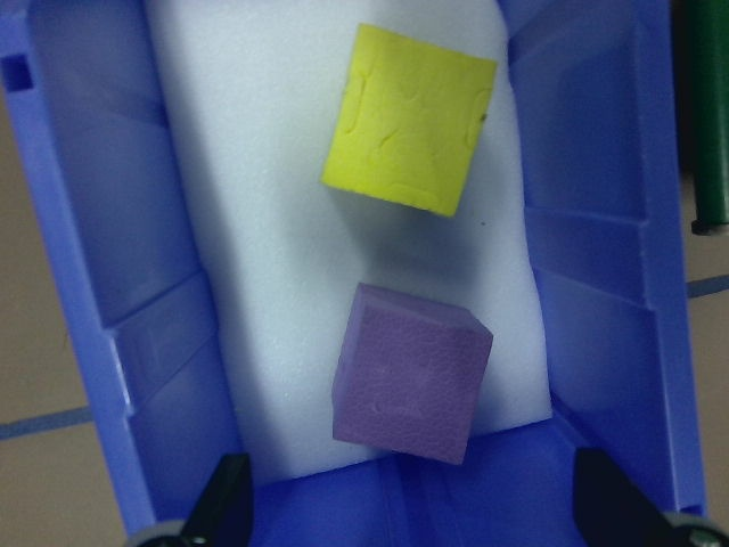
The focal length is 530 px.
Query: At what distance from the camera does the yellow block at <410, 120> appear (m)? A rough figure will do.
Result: Approx. 0.21 metres.
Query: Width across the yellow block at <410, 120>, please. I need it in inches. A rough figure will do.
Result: Approx. 2 inches.
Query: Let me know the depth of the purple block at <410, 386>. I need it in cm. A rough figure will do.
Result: Approx. 23 centimetres.
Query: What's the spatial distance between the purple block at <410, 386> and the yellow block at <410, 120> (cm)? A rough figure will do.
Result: Approx. 11 centimetres.
